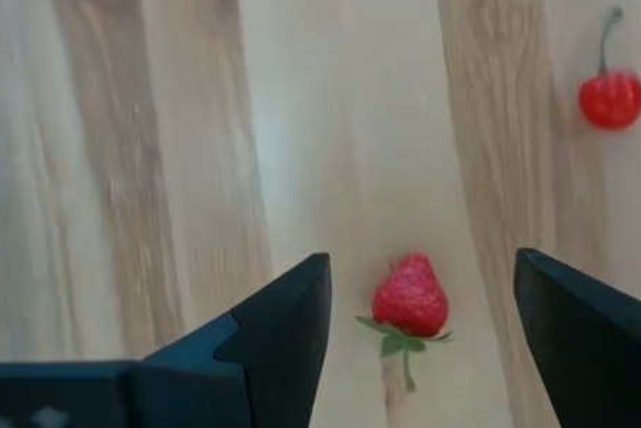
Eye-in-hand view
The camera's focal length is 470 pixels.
Am I, at my fingertips, closer than 14 centimeters to the toy strawberry at x=409, y=297? Yes or no?
yes
